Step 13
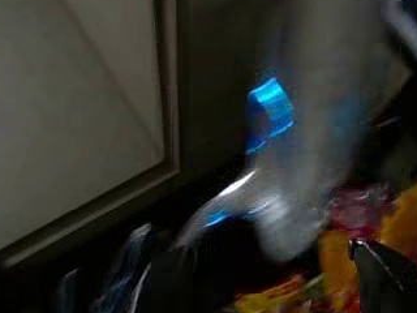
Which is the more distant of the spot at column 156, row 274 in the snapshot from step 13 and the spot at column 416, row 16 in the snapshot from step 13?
The spot at column 416, row 16 in the snapshot from step 13
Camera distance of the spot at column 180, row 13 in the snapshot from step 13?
0.967 metres
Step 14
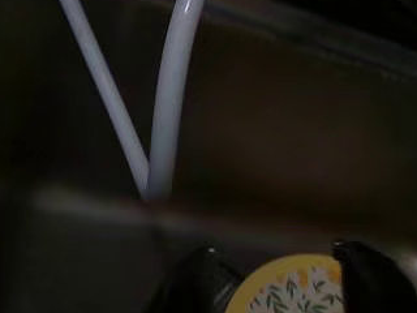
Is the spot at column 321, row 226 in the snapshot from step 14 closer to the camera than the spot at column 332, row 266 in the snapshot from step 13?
Yes
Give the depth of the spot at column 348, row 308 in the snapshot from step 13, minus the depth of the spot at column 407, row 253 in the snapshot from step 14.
0.116 metres
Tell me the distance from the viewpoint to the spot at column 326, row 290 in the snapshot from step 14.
0.425 metres
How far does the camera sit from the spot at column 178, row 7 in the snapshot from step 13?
0.950 metres
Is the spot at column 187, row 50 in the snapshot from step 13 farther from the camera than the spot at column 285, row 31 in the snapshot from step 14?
Yes
